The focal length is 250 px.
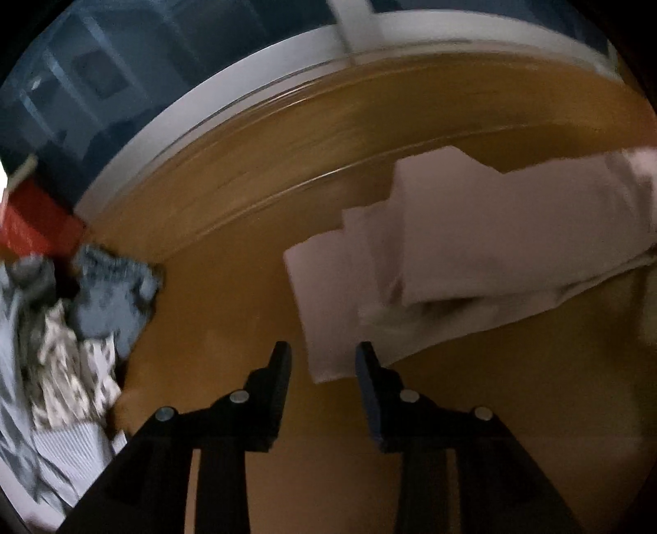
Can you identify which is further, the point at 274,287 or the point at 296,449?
the point at 274,287

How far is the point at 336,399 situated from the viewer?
18.9 centimetres

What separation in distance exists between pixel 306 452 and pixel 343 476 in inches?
1.46

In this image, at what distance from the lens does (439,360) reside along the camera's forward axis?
17.4 cm

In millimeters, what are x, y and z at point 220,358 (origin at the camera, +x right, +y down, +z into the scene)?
(-111, 83, 247)

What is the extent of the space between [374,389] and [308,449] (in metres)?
0.138

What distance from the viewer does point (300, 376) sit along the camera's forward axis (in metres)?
0.209

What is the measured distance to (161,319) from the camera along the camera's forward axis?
12.46 inches

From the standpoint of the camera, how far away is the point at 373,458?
0.155 meters

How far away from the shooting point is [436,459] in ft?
0.166

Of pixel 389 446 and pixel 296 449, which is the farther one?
pixel 296 449

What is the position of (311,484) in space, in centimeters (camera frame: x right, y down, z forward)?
(-1.1, 16.5, 15.7)

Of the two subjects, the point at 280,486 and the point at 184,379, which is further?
the point at 184,379

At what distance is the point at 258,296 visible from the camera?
0.265 m

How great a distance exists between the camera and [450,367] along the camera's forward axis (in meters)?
0.168

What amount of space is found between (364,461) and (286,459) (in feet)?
0.219

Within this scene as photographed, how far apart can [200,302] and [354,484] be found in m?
0.267
